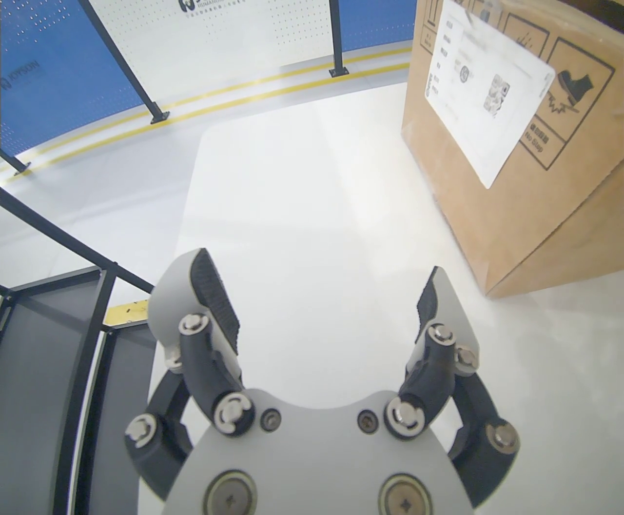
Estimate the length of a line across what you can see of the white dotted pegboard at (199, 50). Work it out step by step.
Physical size ≈ 175.2 cm
Edge pixels: (120, 50), (332, 50)
Size in pixels = 332 - 120 = 212 px
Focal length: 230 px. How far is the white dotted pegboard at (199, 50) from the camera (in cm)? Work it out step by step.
Depth = focal length · physical size / size in pixels = 230 · 175.2 / 212 = 190.1 cm
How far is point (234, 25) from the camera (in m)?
1.705
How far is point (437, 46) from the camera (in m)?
0.180
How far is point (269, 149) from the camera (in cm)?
33.7
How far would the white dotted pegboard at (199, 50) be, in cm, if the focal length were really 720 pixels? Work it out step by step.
Depth = focal length · physical size / size in pixels = 720 · 175.2 / 212 = 595.0 cm
